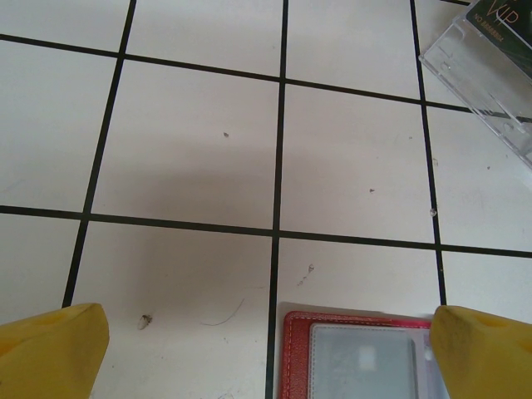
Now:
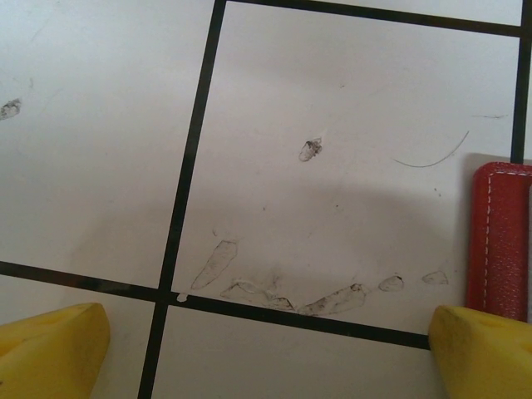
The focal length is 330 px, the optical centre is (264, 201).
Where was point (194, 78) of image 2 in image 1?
[64, 277]
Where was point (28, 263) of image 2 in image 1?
out of view
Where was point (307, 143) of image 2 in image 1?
[142, 316]
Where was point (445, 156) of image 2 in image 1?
[230, 316]
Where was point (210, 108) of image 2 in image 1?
[76, 298]
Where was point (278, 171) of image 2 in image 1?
[123, 338]
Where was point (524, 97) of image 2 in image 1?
[275, 273]
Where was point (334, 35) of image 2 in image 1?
[160, 241]
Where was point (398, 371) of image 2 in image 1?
out of view
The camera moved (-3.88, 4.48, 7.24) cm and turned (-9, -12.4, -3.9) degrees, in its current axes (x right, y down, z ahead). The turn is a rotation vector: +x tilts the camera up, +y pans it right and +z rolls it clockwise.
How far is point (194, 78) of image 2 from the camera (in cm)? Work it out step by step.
Same point in image 1: (64, 277)
Lens distortion: small
With the camera's turn undone = (64, 277) rotated by (9, 12.4, 3.9) degrees = (152, 209)
Shift in y = 209 - 78 = 131 px
Pixels from centre = 209 - 201 = 8 px
Depth = (focal length × move down - pixels from centre × move ahead) / shift = (330 × 4.48 - 8 × 7.24) / 131 = (1478.4 - 57.92) / 131 = 1420.48 / 131 = 10.8 cm
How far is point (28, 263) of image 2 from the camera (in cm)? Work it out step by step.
Same point in image 1: out of view, so can't triangulate
Estimated depth ≈ 10.1 cm
